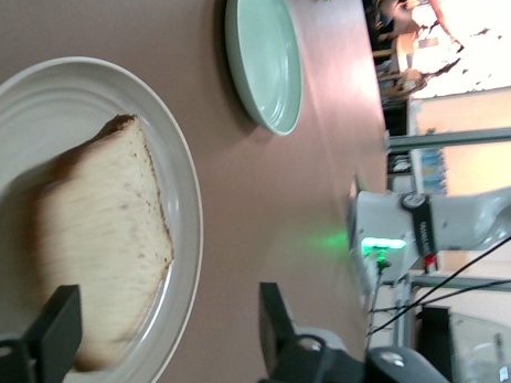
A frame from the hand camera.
distance left right from fingers to the bread (m)? 0.04 meters to the left, more or less.
If the gripper were to line up with the plate at pixel x=259, y=33, would it shift left or right? Going by the photo, right.
How far ahead along the tool axis is the bread from the TCP (m)? About 0.04 meters.
From where this photo was taken, how far away is the plate at pixel x=259, y=33 (m)? Roughly 0.53 meters.
